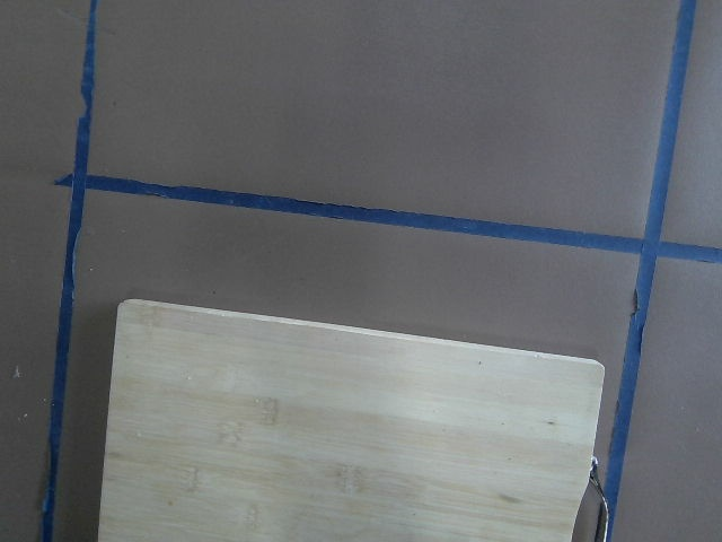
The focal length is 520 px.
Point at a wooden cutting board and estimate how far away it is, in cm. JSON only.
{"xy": [260, 428], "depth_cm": 36.0}
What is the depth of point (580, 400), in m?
0.345
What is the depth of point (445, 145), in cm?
35.8
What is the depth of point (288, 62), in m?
0.363
